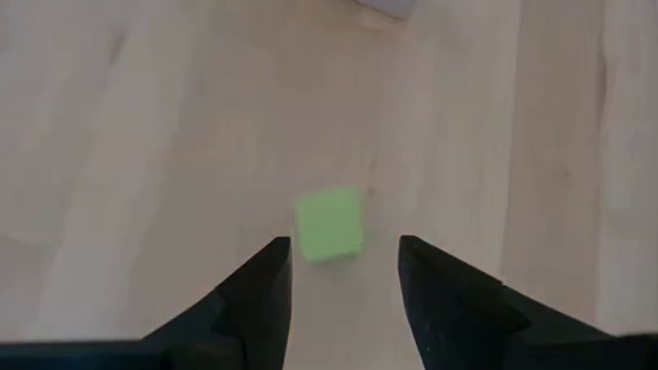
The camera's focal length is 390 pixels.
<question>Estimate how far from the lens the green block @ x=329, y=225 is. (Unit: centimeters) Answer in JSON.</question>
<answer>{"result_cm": 20.4}</answer>
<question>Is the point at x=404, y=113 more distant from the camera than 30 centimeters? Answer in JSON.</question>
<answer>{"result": false}</answer>
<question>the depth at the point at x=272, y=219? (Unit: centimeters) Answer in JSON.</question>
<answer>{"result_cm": 20.9}</answer>
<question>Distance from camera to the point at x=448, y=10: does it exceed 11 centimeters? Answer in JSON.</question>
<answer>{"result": true}</answer>
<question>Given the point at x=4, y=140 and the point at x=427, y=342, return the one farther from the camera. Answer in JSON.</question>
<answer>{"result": "point at x=4, y=140"}</answer>
